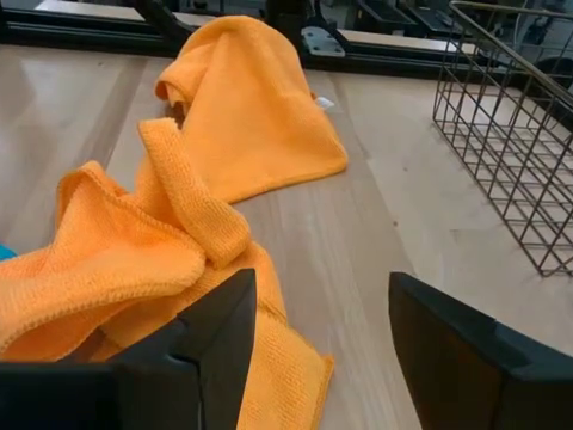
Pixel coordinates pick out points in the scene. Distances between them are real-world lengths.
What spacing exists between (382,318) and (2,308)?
0.199 metres

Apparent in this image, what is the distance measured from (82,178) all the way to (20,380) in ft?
0.715

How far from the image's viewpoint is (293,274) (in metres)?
0.264

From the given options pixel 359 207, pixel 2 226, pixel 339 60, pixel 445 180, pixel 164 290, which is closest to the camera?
pixel 164 290

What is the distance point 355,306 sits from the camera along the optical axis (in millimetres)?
250

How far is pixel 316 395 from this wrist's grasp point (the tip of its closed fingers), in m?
0.116

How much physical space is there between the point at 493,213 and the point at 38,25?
56.0 cm

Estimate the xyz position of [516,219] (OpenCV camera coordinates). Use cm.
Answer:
(20.2, 0.4, 33.7)

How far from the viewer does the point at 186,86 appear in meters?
0.350

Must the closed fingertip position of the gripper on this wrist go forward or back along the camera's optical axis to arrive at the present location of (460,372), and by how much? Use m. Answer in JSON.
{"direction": "back", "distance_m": 0.040}

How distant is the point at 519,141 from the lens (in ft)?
1.474

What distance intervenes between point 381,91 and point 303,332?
371 millimetres

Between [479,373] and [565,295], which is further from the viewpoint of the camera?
[565,295]

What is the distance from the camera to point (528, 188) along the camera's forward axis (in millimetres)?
378

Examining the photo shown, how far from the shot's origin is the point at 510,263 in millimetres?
297

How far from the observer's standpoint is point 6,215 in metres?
0.269

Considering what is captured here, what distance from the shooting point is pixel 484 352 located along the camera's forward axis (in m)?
0.063

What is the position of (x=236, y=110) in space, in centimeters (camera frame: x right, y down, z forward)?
(-4.4, -9.3, 34.7)

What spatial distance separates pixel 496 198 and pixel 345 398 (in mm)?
248

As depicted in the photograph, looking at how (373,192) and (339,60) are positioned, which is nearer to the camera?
(373,192)

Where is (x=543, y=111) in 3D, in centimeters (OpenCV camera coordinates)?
(35.1, -14.1, 52.3)

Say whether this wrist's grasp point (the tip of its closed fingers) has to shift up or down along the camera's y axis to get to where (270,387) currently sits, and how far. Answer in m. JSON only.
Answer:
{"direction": "down", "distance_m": 0.062}

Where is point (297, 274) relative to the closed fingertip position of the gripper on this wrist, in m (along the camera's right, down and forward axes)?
(-0.004, 0.021, 0.155)

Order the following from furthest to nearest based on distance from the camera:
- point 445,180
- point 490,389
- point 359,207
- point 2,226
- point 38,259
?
point 445,180 → point 359,207 → point 2,226 → point 38,259 → point 490,389

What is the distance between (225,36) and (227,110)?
0.078m

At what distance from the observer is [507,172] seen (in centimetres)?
39.4

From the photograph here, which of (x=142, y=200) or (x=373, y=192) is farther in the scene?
(x=373, y=192)
